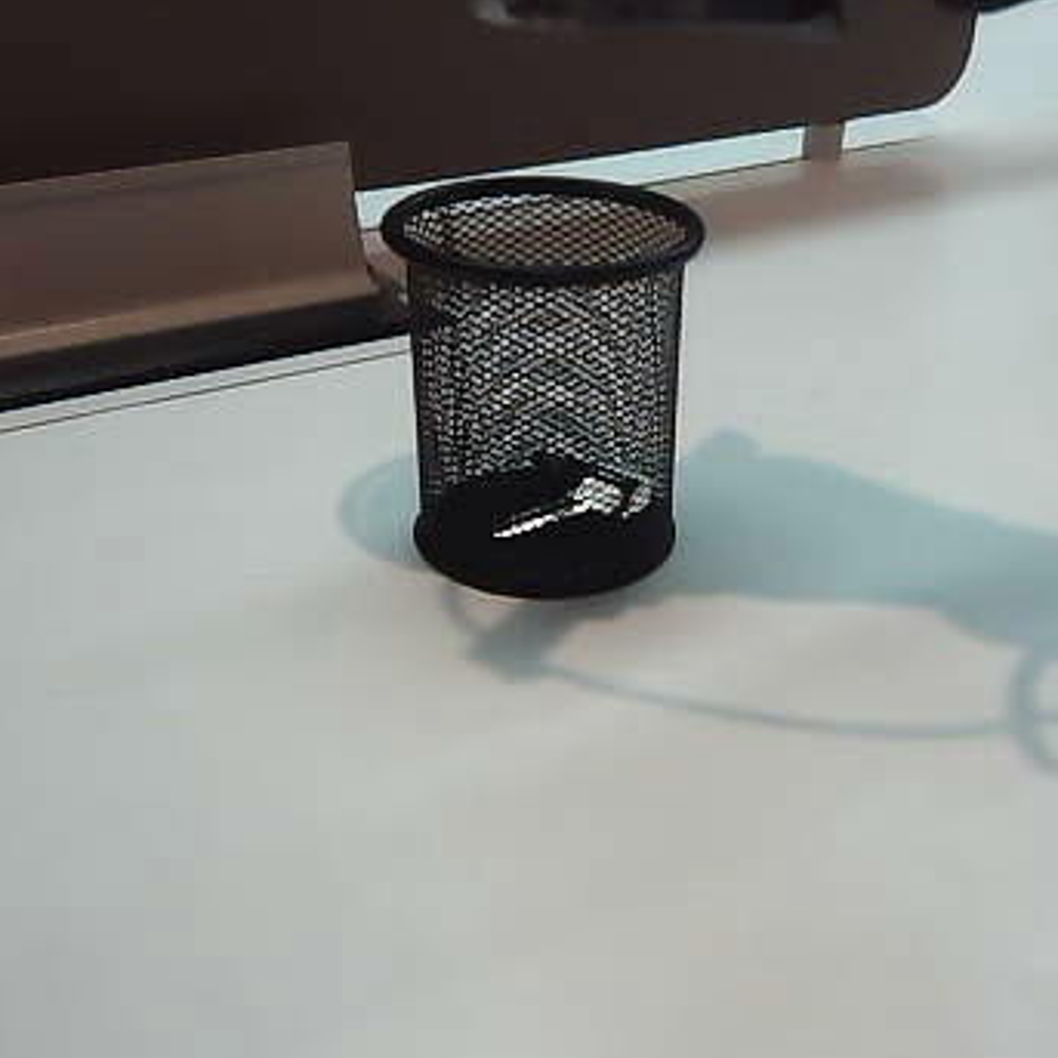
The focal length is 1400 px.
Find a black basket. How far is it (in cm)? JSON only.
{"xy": [544, 279], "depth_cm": 36.6}
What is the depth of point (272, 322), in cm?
59.9
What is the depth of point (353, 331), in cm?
59.0
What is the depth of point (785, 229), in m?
0.711
